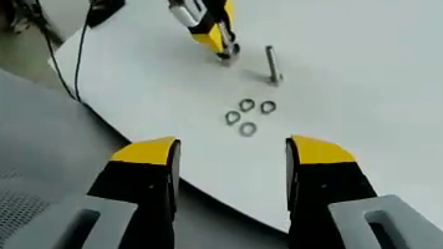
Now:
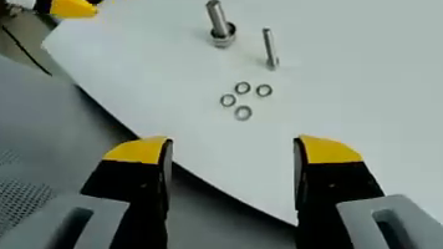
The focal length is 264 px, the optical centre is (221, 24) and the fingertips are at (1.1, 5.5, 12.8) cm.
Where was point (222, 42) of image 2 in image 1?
[226, 61]
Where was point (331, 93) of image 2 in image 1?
[334, 107]
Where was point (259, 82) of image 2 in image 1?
[263, 99]
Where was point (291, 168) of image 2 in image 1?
[284, 170]
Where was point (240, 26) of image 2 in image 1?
[244, 45]
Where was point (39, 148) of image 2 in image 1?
[46, 164]
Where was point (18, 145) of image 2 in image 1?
[25, 159]
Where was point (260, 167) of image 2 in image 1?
[263, 182]
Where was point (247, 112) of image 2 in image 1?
[252, 128]
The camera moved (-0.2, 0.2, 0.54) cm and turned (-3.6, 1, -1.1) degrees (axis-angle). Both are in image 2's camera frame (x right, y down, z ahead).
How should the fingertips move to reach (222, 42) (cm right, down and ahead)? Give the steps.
In image 1: (226, 61)
Lens distortion: small
Corrected for the turn = (226, 61) rotated by (3.6, -1, 1.1) degrees = (221, 44)
Parallax in y = 44 - 42 = 2 px, too small to triangulate
Depth by eye ≈ 35.7 cm
Right of the camera ≈ 0.1 cm
Down from the camera ≈ 2.6 cm
Offset = (right, down, depth) - fingertips = (0.1, 2.6, 35.7) - (1.1, 5.5, 12.8) = (-1.0, -2.9, 22.9) cm
Would closing now pinch that exact spot? no
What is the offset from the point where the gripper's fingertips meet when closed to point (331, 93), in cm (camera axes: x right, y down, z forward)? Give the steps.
In image 1: (334, 107)
Lens distortion: too large to triangulate
Depth by eye ≈ 26.5 cm
Right of the camera ≈ 12.1 cm
Down from the camera ≈ 7.7 cm
Offset = (right, down, depth) - fingertips = (12.1, 7.7, 26.5) - (1.1, 5.5, 12.8) = (11.0, 2.2, 13.7) cm
Would closing now pinch that exact spot? no
